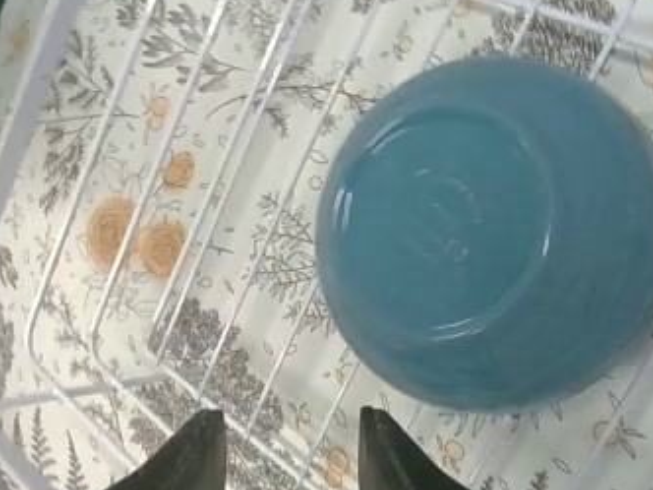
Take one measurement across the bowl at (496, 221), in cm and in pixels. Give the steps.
Actual size ≈ 10.7 cm
Edges: (495, 58), (495, 410)
Apparent size = 410 − 58 = 352 px
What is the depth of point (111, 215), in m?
0.41
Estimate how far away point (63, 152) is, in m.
0.44
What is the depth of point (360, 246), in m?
0.24
